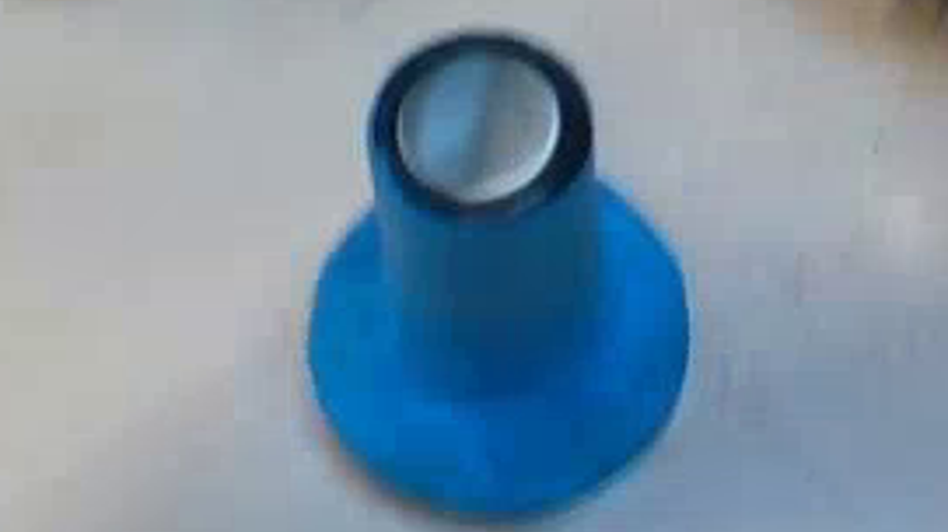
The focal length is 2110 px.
The camera is separated from the blue tamper near x=501, y=330 by 25 cm.
The true width of the blue tamper near x=501, y=330 is 5 cm.
